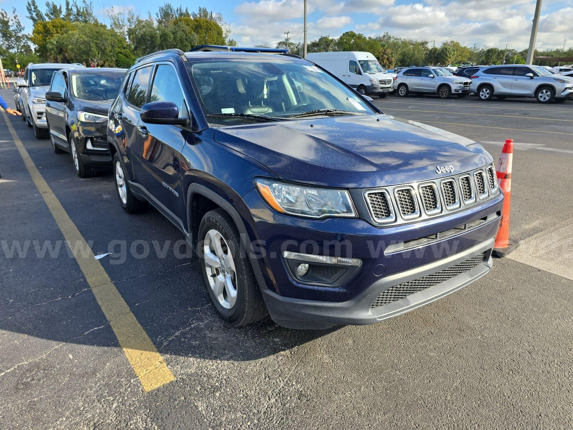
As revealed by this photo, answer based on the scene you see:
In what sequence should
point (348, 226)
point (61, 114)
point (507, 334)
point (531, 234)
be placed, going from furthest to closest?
1. point (61, 114)
2. point (531, 234)
3. point (507, 334)
4. point (348, 226)

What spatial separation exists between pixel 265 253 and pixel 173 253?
6.75 ft

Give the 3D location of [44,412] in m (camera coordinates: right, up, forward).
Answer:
(-1.25, -1.02, 2.22)

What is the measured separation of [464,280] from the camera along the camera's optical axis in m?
2.65

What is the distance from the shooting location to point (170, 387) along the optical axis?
7.82 feet

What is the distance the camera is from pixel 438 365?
2.53m

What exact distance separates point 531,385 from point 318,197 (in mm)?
1575

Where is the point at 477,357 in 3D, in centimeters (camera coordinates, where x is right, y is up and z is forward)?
(115, -86, 259)

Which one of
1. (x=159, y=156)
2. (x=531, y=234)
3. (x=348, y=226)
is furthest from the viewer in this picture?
(x=531, y=234)

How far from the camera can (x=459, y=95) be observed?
2300 cm

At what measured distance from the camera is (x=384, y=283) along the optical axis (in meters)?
2.23

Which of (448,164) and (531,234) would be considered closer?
(448,164)

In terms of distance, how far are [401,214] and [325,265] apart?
18.8 inches

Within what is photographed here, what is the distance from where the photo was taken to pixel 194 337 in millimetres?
2814

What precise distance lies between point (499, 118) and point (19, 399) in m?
15.4

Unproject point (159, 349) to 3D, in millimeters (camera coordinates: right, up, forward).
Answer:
(-803, -848, 2709)

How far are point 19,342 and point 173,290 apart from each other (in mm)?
1070

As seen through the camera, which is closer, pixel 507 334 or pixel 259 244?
pixel 259 244

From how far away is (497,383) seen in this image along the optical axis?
2.38m

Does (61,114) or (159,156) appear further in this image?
(61,114)

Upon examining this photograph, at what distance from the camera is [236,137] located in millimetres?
2691

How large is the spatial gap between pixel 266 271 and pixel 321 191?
54 cm

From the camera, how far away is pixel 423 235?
2.26m
